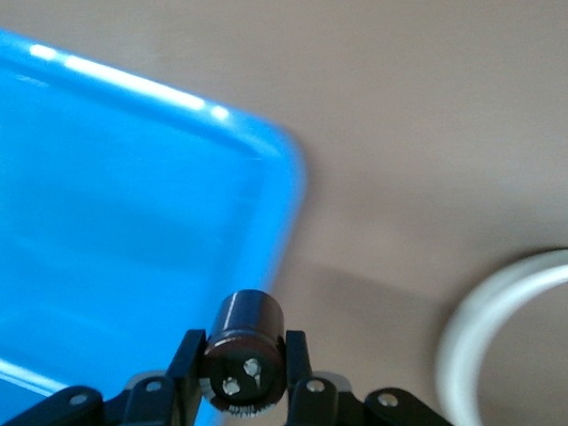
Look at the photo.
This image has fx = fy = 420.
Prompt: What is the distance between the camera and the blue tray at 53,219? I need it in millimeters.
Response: 273 mm

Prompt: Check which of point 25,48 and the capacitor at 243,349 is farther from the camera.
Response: point 25,48

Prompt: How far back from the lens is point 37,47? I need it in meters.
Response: 0.228 m

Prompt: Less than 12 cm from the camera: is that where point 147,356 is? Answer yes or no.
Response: no

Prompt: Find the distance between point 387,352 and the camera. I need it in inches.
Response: 11.0 in

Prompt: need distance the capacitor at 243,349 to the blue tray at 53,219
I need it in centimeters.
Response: 20.2 cm

